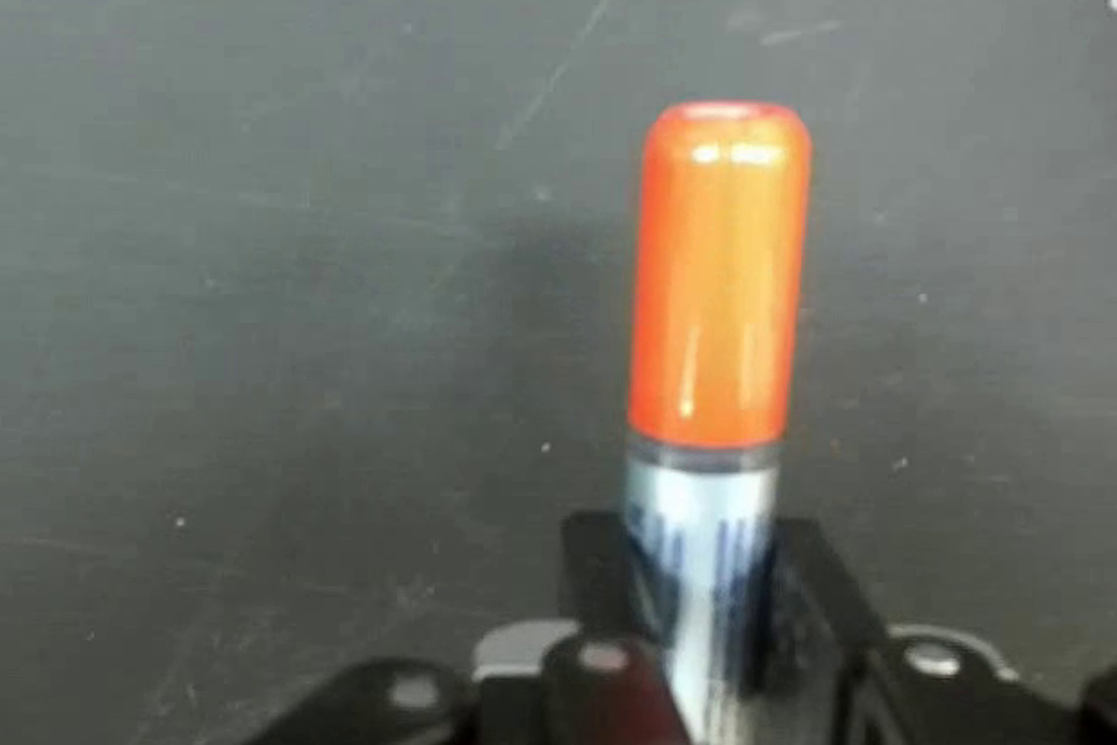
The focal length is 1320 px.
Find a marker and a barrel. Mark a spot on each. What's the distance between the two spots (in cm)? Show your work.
Marker: pixel (717, 397), depth: about 15.0 cm
Barrel: pixel (701, 534), depth: about 15.6 cm
Difference in the image plane: about 1.6 cm
Depth difference = 15.6 - 15.0 = 0.6 cm
Straight-line distance = sqrt(difference in the image plane^2 + depth difference^2) = sqrt(1.6^2 + 0.6^2) = 1.7 cm
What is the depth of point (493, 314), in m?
0.218
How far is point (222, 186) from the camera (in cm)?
21.1
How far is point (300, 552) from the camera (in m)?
0.234
